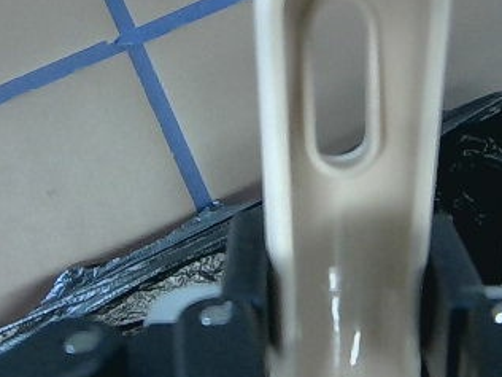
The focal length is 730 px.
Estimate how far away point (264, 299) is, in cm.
12.2
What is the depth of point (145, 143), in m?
0.40
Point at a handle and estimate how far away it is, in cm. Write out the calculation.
Position in the image: (347, 215)
Edges: (264, 190), (432, 190)
Size in the image = 432 − 264 = 168 px
Actual size ≈ 3.2 cm
Distance from the camera = focal length × actual size ÷ size in the image = 730 × 3.2 ÷ 168 = 13.9 cm
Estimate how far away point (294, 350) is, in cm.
14.7
